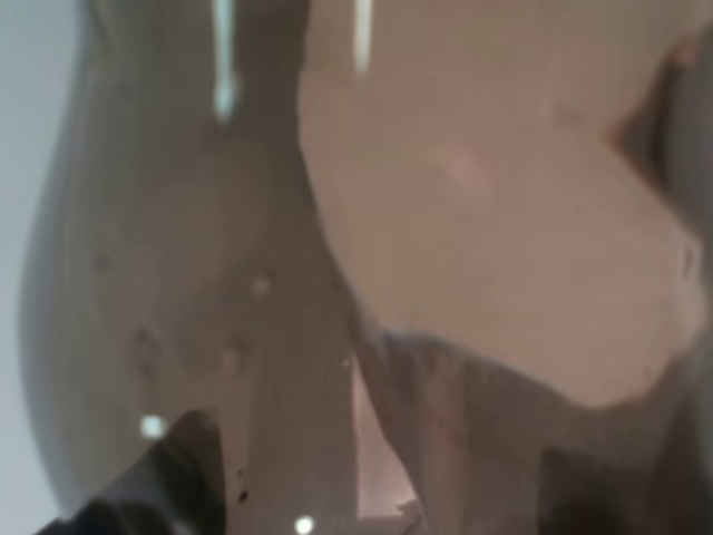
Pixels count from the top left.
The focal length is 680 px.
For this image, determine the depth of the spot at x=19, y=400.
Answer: Maybe 29.9 centimeters.
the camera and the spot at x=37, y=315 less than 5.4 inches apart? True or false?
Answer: false
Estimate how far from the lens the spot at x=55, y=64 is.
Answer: Roughly 31.3 centimeters.
